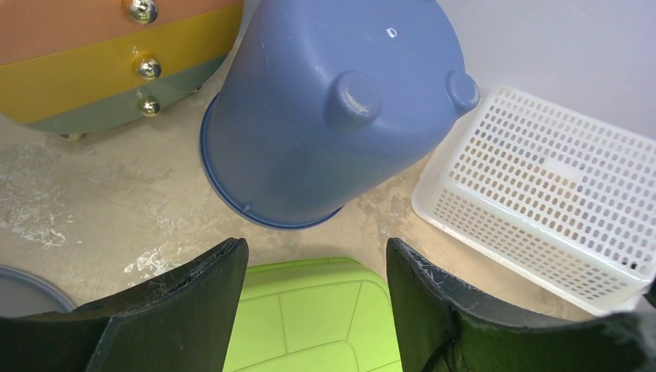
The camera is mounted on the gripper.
In this image, the depth of the spot at pixel <143, 235> is roughly 38.9 cm.
Of the pair the spot at pixel <265, 216> and the spot at pixel <380, 202>, the one farther out is the spot at pixel <380, 202>.
From the viewpoint of this photo, the spot at pixel <420, 187> is 57.2 cm away.
